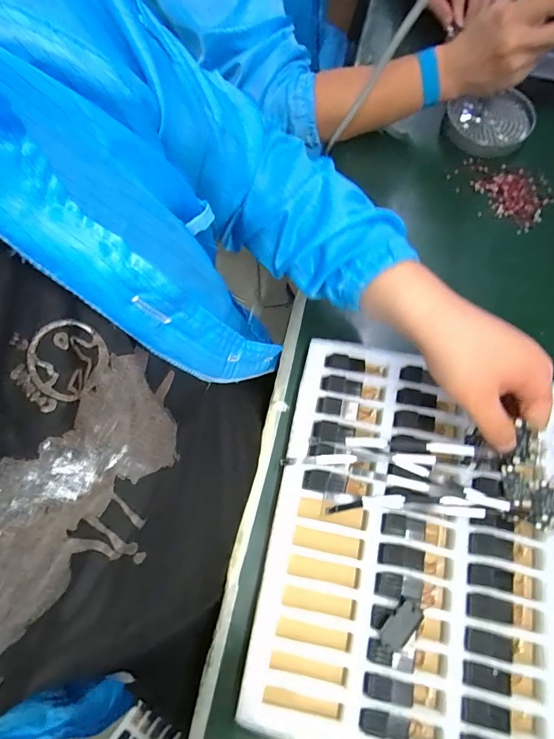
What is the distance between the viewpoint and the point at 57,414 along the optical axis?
186 mm

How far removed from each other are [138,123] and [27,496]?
0.19m

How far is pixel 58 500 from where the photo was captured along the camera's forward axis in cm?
20.9

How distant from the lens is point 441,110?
578 millimetres

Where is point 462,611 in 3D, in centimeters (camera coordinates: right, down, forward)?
(16.0, 20.9, 34.6)

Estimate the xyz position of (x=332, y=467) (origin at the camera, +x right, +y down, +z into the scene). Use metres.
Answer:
(0.053, 0.094, 0.385)

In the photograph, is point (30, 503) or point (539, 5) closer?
point (30, 503)

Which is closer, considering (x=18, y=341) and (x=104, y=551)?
(x=18, y=341)

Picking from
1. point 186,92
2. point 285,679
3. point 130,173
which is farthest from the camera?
point 285,679

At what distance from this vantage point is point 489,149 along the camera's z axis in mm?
550

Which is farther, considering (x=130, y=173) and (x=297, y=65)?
(x=297, y=65)

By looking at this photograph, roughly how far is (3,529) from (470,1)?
958 mm

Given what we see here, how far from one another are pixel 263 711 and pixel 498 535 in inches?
9.89

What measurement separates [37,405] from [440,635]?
367 millimetres

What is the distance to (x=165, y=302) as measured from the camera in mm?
195

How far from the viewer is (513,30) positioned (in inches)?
17.40

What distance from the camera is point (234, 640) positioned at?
0.36 metres

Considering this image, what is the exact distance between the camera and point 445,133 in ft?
1.83

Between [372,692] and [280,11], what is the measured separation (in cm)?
70.2

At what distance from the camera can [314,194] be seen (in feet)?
1.10

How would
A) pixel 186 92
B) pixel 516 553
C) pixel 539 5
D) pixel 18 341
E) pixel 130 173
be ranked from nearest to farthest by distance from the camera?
1. pixel 18 341
2. pixel 130 173
3. pixel 186 92
4. pixel 516 553
5. pixel 539 5

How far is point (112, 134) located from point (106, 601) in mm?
275

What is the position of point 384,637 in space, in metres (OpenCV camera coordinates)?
(0.089, 0.221, 0.330)
